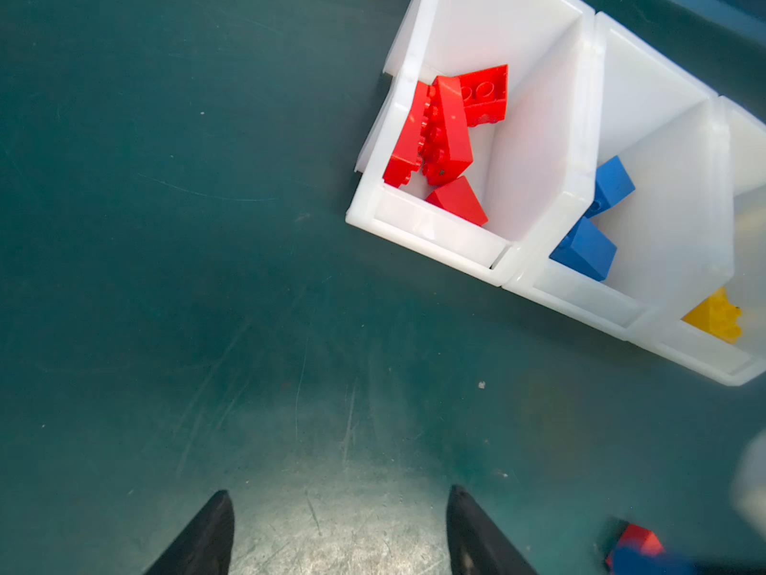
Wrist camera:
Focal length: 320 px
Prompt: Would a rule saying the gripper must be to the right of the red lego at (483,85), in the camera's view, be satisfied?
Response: no

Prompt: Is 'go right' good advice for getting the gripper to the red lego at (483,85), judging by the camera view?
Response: yes

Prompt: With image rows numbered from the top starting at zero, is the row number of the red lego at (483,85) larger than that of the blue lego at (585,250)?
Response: no

